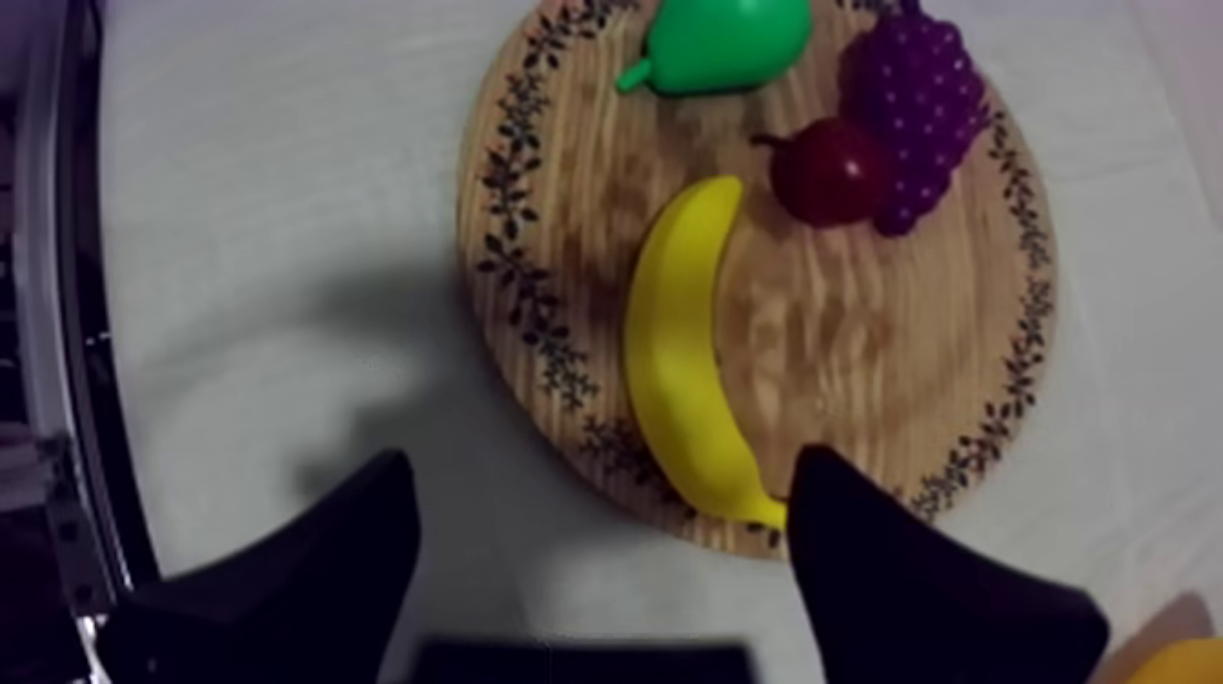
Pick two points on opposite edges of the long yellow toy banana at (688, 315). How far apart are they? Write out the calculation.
Physical span ≈ 12.1 cm
Endpoints: (673, 201), (715, 515)
Apparent span = √((715 − 673)² + (515 − 201)²) = 317 px
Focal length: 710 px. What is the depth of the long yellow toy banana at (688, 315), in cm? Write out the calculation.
Distance = focal length × physical span / apparent span = 710 × 12.1 / 317 = 27.1 cm
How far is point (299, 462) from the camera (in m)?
0.25
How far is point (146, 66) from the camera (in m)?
0.25
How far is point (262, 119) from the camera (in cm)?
26.5
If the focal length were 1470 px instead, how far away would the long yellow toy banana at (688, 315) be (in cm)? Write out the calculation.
Distance = focal length × physical span / apparent span = 1470 × 12.1 / 317 = 56.1 cm
